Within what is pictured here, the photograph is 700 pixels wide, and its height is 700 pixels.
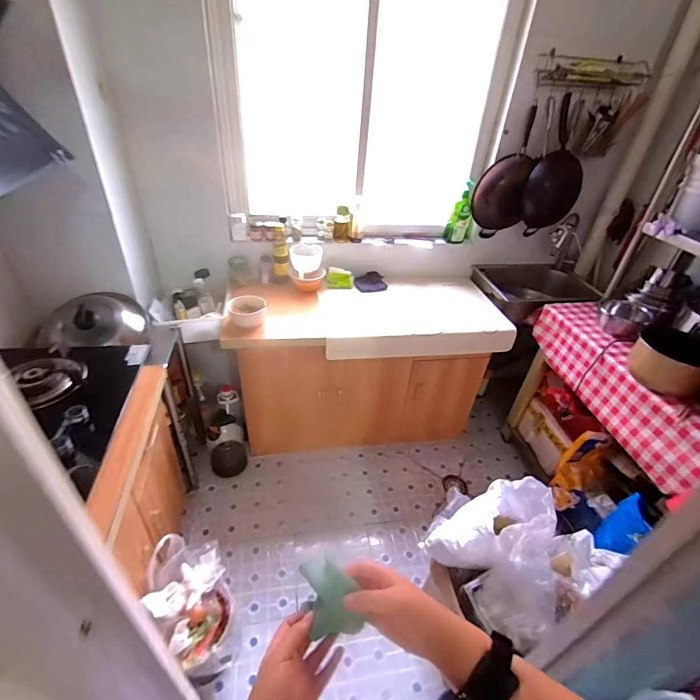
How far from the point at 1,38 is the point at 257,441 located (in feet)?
4.904

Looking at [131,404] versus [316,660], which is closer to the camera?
[316,660]

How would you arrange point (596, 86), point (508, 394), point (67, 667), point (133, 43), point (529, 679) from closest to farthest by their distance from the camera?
point (67, 667), point (529, 679), point (133, 43), point (596, 86), point (508, 394)

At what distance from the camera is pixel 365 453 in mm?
1900

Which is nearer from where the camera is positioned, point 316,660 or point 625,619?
point 316,660

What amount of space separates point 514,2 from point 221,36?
1.053m

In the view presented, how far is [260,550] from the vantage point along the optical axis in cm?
154.1

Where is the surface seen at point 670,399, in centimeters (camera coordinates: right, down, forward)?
(95.2, 14.8, 112.8)

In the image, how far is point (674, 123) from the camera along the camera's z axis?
57.79 inches

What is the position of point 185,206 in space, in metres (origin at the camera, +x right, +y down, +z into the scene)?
(-0.678, -0.591, 1.565)

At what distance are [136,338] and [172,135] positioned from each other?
0.829 metres

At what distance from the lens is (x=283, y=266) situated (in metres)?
1.686

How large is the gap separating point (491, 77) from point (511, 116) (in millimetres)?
174

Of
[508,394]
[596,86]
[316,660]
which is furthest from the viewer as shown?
[508,394]

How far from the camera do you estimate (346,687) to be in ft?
3.822

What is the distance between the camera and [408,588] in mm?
445

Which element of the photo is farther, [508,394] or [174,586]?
[508,394]

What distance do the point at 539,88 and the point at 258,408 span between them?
67.63 inches

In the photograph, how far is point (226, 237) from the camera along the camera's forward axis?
1.644 meters

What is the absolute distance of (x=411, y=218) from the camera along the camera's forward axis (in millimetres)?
1797

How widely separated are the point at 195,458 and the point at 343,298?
0.992 metres

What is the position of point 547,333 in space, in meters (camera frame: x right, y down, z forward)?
(0.834, -0.071, 1.603)

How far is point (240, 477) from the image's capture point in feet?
5.656
